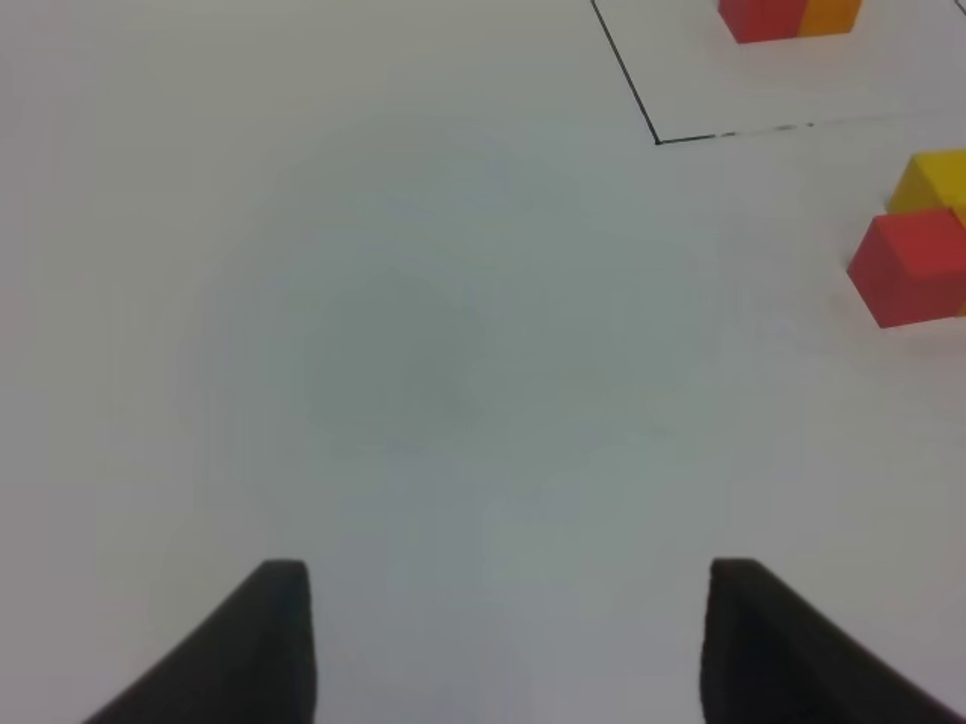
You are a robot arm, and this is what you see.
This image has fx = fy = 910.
To bring the tool in line with the red block at (912, 266), nudge it right.
In the gripper's forward direction, the gap from the tips to the red block at (912, 266) measures 12 in.
